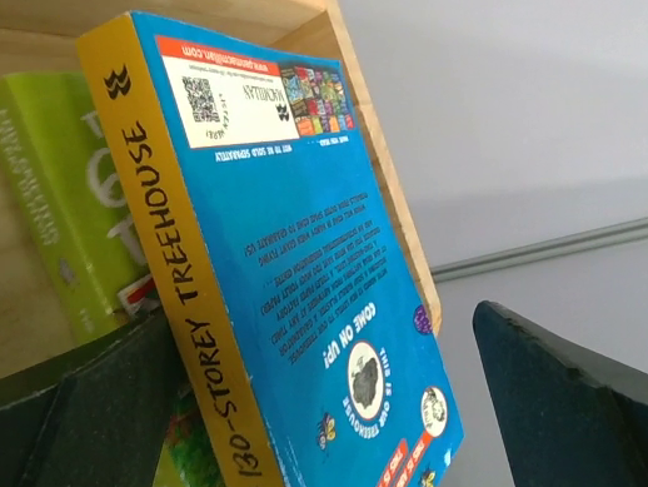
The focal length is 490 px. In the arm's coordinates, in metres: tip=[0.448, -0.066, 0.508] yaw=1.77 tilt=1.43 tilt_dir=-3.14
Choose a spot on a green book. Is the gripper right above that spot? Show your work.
Green book: pixel (53, 200)
Where the gripper would land: (308, 312)
Gap right in the image ~ -0.069 m
Gap up in the image ~ 0.019 m
Image right, in the arm's axes = (cos(yaw), sin(yaw)) = (cos(1.77), sin(1.77)) = (-0.198, 0.980)
Image up, in the arm's axes = (-sin(yaw), cos(yaw)) = (-0.980, -0.198)
Move = gap right * image right + gap up * image up = -0.069 * (-0.198, 0.980) + 0.019 * (-0.980, -0.198) = (-0.005, -0.071) m
New position = tip + move = (0.448, -0.066) + (-0.005, -0.071) = (0.443, -0.137) m
Distance to move = sqrt((-0.005)**2 + (-0.071)**2) = 0.071 m
Lined up (within 0.02 m)? 0.071 >= 0.02, so no
